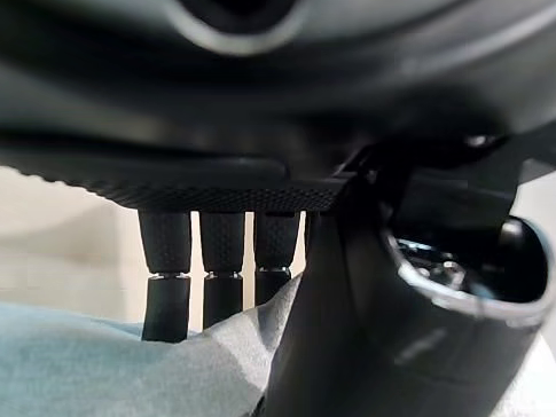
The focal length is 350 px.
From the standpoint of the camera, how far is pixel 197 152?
0.067 m

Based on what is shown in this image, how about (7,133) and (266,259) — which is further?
(266,259)

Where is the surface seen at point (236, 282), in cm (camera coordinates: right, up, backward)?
(-1.7, -3.0, -13.8)

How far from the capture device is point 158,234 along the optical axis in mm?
115

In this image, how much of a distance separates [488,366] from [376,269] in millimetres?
27

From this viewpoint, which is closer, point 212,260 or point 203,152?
point 203,152

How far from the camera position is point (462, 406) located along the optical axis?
6.8cm

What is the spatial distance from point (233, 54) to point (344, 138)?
0.94 inches

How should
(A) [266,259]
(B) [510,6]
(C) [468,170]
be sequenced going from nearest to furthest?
(B) [510,6], (C) [468,170], (A) [266,259]

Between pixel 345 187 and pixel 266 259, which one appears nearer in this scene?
pixel 345 187

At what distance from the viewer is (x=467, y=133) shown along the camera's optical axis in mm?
68

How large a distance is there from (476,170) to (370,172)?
0.020 m

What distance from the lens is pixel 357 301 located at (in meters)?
0.071

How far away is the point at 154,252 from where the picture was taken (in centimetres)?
11.8

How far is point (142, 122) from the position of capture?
0.196ft

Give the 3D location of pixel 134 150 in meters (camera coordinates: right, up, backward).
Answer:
(-0.027, 0.011, -0.065)

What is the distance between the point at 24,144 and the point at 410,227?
0.076m

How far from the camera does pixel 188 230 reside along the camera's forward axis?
0.121 m

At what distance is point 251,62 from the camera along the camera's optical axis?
54 millimetres

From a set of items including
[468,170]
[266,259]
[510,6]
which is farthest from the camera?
[266,259]

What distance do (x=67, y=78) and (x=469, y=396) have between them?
9.1 cm

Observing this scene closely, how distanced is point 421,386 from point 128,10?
8.0cm

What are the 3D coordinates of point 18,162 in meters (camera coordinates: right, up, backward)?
(-0.048, 0.009, -0.064)
